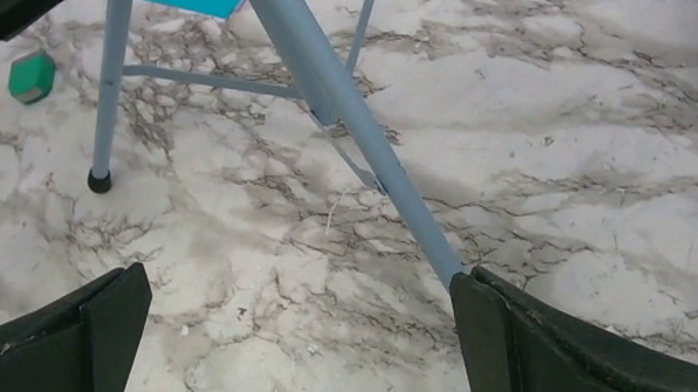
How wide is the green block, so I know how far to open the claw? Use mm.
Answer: 50
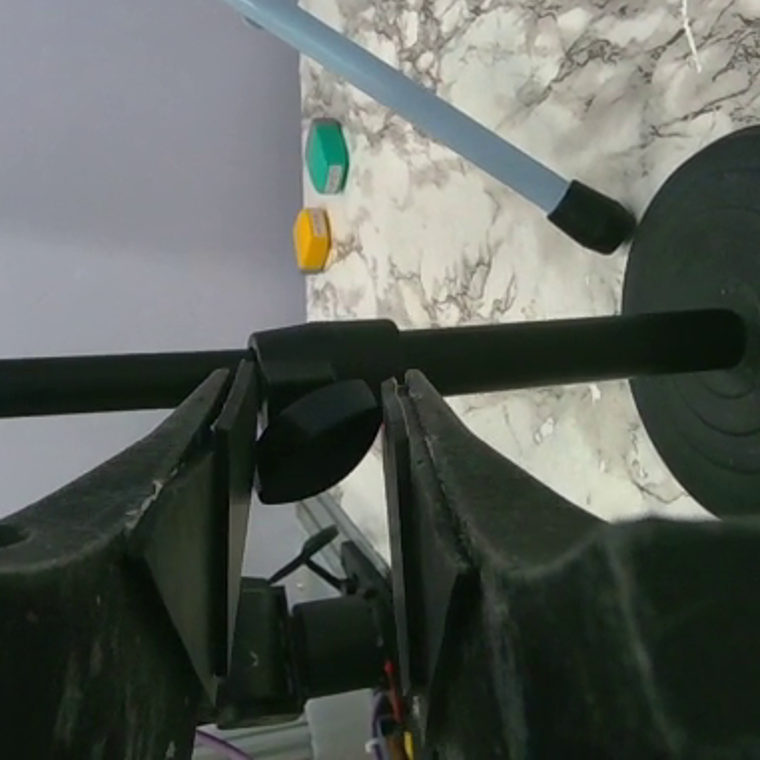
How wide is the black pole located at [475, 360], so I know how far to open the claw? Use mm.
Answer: 15
